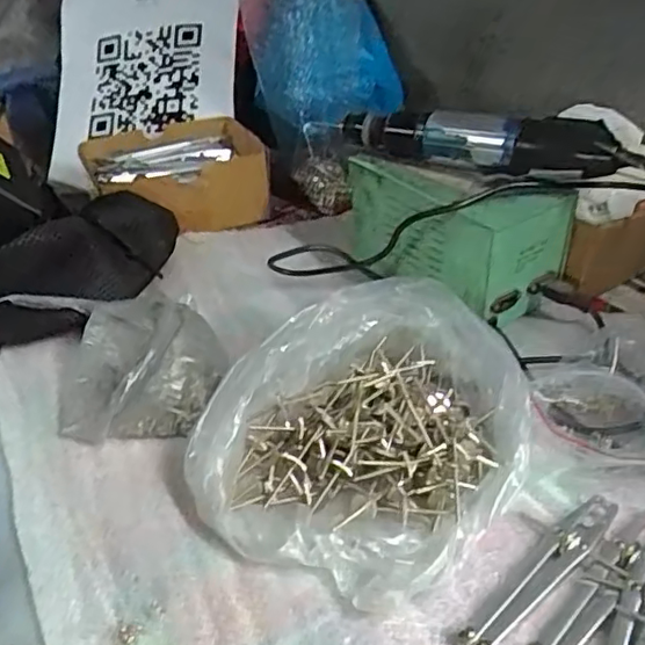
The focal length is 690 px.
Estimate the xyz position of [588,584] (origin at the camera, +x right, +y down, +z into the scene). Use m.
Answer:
(0.132, 0.130, 0.340)

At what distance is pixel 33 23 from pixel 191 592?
3.980 feet

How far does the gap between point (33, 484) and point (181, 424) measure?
0.092 metres

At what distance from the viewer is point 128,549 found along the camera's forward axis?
1.200 ft

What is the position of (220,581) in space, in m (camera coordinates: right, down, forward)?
(-0.051, 0.131, 0.346)

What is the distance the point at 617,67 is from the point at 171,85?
48.5 cm

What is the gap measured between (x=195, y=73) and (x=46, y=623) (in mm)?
597

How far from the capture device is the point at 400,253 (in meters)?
0.547

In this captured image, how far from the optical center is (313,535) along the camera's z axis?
342 mm

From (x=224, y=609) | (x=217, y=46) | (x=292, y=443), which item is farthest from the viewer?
(x=217, y=46)

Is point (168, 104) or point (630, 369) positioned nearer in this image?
point (630, 369)

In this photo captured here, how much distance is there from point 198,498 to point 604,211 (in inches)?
14.74

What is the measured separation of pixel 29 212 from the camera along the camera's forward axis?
51.2 centimetres

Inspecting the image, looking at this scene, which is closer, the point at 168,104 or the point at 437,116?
the point at 437,116

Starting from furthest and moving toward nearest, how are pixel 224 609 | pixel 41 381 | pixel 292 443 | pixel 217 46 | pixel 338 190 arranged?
pixel 217 46 > pixel 338 190 > pixel 41 381 > pixel 292 443 > pixel 224 609

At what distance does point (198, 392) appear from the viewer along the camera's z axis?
0.448 meters

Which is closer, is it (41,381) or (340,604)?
(340,604)

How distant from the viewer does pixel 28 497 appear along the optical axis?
395 mm

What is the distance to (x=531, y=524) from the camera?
0.374 meters

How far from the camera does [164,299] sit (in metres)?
0.495

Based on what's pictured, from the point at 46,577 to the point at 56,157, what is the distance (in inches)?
20.72

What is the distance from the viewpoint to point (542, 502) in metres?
0.390

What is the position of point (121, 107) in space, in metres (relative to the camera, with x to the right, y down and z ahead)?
(-0.222, -0.237, 0.755)
